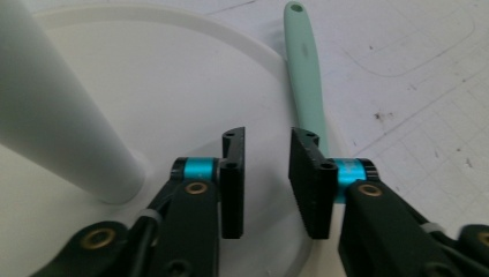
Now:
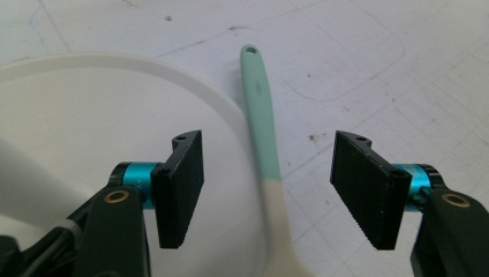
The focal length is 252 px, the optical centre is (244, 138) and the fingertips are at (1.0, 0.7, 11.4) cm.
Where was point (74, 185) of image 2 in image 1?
[133, 152]
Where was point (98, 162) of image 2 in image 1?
[153, 128]
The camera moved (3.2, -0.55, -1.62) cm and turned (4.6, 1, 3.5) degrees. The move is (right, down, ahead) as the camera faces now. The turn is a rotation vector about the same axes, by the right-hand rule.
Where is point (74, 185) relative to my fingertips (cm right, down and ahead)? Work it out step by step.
Match in image 1: (133, 152)
Lens distortion: small
With the camera's turn undone = (133, 152) rotated by (-4.6, -1, -3.5) degrees = (128, 180)
Disparity in x = 128 - 74 = 54 px
Pixels from centre = 128 - 244 = -116 px
Depth = (focal length * move right - pixels from centre * move ahead) / disparity = (252 * 3.2 - (-116) * (-1.62)) / 54 = (806.4 - 187.92) / 54 = 618.48 / 54 = 11.5 cm
Right of the camera = (x - centre x) * depth / focal length = (74 - 244) * 11.5 / 252 = -7.8 cm
Down from the camera = (y - centre y) * depth / focal length = (185 - 138) * 11.5 / 252 = 2.1 cm
From the fingertips = (right, down, depth) - fingertips = (-7.8, 2.1, 11.5) - (1.0, 0.7, 11.4) = (-8.8, 1.4, 0.1) cm
If I closed now, would that point be between the fingertips? no
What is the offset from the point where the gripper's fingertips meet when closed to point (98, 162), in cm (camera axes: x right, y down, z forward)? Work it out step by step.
Match in image 1: (153, 128)
Lens distortion: small
With the camera's turn undone = (153, 128) rotated by (-4.6, -1, -3.5) degrees = (148, 154)
Disparity in x = 148 - 98 = 50 px
Pixels from centre = 148 - 244 = -96 px
Depth = (focal length * move right - pixels from centre * move ahead) / disparity = (252 * 3.2 - (-96) * (-1.62)) / 50 = (806.4 - 155.52) / 50 = 650.88 / 50 = 13.0 cm
Right of the camera = (x - centre x) * depth / focal length = (98 - 244) * 13.0 / 252 = -7.5 cm
Down from the camera = (y - centre y) * depth / focal length = (162 - 138) * 13.0 / 252 = 1.2 cm
From the fingertips = (right, down, depth) - fingertips = (-7.5, 1.2, 13.0) - (1.0, 0.7, 11.4) = (-8.5, 0.5, 1.6) cm
If I closed now, would that point be between the fingertips? no
